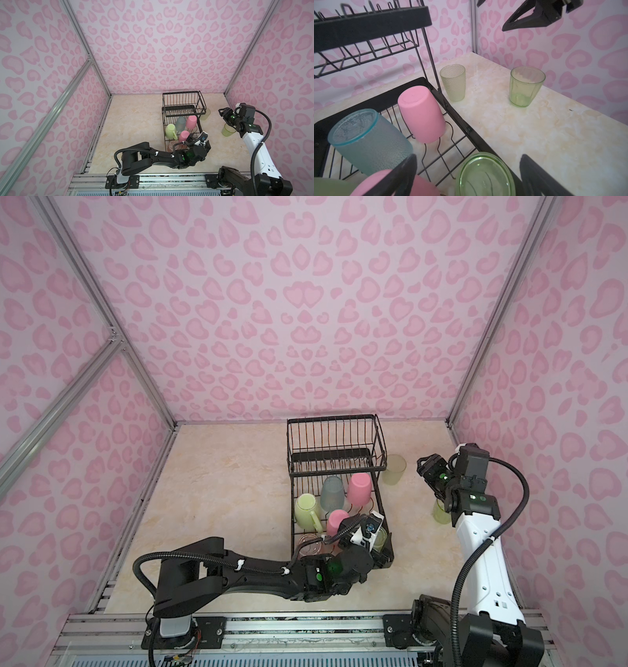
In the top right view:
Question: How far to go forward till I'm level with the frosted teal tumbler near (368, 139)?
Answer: around 5.2 centimetres

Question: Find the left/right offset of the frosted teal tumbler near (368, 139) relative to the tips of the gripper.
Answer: left by 13.4 centimetres

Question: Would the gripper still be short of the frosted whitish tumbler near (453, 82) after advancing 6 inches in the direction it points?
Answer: yes

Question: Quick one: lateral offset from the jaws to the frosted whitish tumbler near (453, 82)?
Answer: left by 3.5 centimetres

